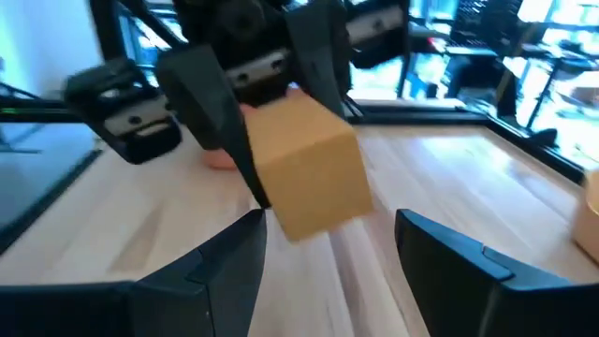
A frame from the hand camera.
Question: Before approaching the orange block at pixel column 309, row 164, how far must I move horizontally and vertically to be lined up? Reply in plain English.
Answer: Lining the jaws up with the orange block at pixel column 309, row 164 requires a translation of 0.9 centimeters left and 2.8 centimeters up.

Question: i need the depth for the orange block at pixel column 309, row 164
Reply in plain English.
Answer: The camera depth at the orange block at pixel column 309, row 164 is 8.4 centimeters.

